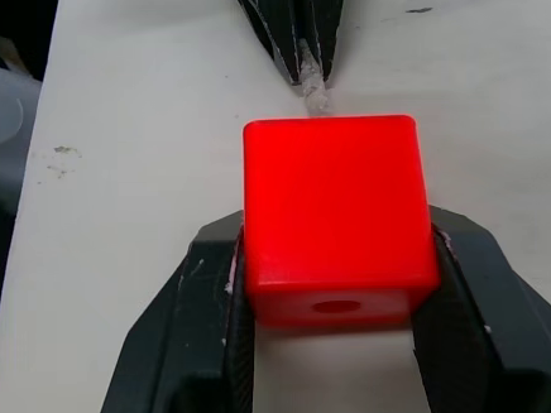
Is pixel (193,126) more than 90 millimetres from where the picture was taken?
yes
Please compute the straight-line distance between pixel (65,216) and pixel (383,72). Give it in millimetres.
83 millimetres
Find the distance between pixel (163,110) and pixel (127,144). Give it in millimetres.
13 millimetres
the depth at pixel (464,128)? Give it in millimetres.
109 millimetres
